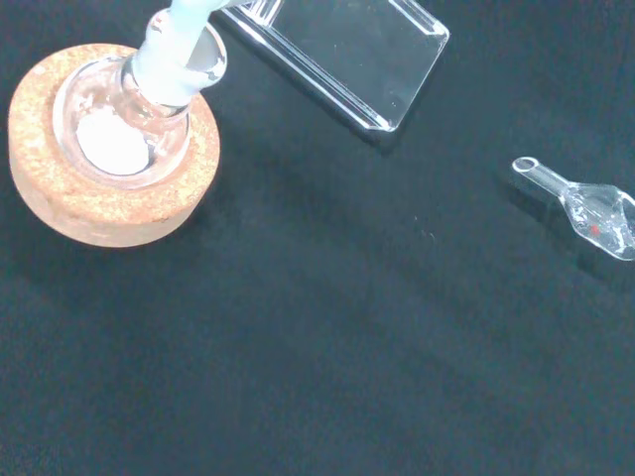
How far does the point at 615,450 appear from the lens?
338mm

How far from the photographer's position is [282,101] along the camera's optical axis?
0.314m

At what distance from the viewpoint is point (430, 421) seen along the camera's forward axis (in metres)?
0.292

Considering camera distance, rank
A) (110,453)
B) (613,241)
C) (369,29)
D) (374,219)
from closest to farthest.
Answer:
1. (110,453)
2. (374,219)
3. (369,29)
4. (613,241)

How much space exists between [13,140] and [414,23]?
0.247 meters

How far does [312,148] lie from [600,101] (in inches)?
9.70

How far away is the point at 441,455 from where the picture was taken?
288 millimetres

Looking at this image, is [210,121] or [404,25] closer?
[210,121]

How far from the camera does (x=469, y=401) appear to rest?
305 mm

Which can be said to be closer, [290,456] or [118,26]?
[290,456]

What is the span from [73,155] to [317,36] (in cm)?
16.3

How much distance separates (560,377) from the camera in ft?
1.107

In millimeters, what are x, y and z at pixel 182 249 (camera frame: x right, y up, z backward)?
(-60, -5, -264)

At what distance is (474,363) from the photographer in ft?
1.031

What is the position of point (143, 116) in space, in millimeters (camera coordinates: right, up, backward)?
(-64, 45, -222)

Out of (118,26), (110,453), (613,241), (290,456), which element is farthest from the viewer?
(613,241)

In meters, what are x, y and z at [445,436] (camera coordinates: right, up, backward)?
(0.060, -0.095, -0.293)

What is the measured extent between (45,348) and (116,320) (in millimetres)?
27

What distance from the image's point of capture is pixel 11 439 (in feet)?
0.703

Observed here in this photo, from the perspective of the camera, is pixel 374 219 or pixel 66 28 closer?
pixel 66 28

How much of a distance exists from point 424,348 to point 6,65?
0.749ft

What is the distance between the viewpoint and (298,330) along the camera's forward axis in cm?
27.6

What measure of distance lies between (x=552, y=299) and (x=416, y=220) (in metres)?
0.098
